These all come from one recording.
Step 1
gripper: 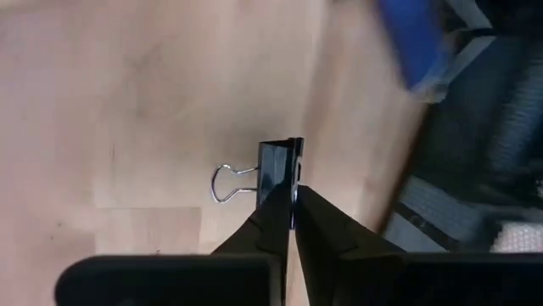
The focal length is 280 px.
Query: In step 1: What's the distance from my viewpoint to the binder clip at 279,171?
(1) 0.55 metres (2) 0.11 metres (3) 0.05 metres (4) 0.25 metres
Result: 2
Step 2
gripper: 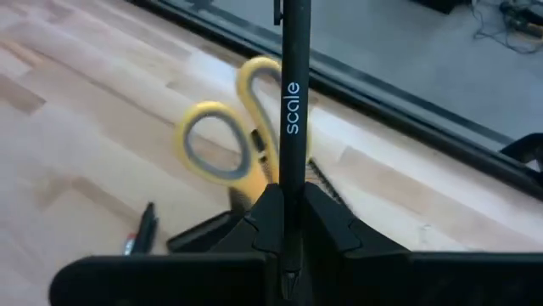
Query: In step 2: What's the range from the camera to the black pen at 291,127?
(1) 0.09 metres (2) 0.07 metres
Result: 1
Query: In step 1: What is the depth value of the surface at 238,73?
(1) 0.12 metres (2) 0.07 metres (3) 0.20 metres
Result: 1
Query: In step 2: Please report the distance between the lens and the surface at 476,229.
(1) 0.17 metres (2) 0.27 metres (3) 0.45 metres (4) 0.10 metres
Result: 2
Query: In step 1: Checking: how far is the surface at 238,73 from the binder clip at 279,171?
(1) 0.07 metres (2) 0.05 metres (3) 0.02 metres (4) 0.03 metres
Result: 2
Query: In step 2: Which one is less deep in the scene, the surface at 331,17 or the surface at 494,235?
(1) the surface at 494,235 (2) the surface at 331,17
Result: 1
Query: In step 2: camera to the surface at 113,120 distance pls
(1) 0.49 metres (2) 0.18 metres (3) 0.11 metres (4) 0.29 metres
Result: 4
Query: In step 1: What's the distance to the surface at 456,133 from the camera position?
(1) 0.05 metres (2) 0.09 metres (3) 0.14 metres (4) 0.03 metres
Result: 3
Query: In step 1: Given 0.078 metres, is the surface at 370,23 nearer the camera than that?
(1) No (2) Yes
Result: 1
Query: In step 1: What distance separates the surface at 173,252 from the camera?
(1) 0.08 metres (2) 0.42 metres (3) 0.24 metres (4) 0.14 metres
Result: 4
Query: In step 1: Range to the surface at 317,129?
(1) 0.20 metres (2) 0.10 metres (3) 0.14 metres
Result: 3
